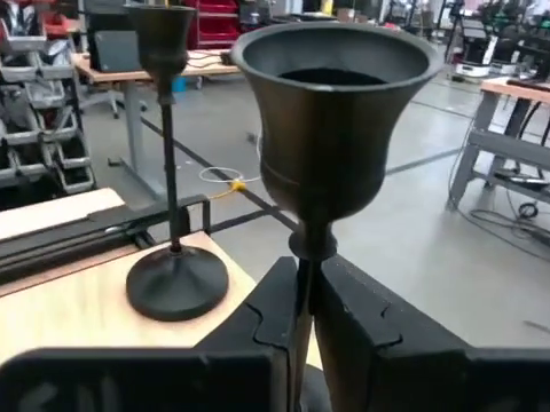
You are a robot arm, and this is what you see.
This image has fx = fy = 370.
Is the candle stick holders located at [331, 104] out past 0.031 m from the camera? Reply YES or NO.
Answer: YES.
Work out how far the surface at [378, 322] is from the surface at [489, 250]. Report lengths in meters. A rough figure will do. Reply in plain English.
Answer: Roughly 2.4 m in a straight line.
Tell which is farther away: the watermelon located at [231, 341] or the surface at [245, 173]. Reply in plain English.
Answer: I can't find the watermelon in this picture.
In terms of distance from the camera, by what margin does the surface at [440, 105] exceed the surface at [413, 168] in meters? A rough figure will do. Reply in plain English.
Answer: The surface at [440, 105] is farther by 1.8 m.
